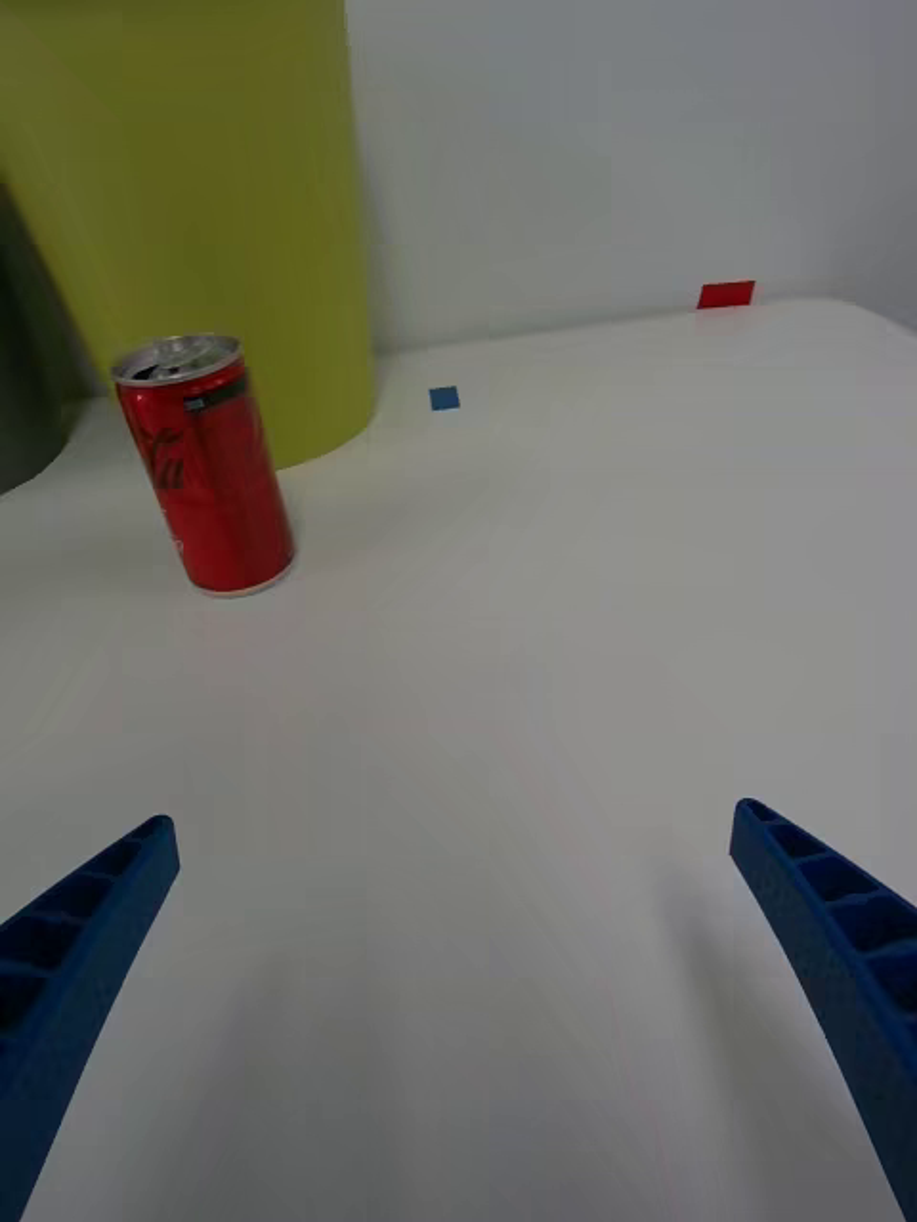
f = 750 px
In reality, the red can is 2 inches wide.
Tip to tip, the red can measures about 4 inches.
The image puts the red can at a depth of 12 inches.
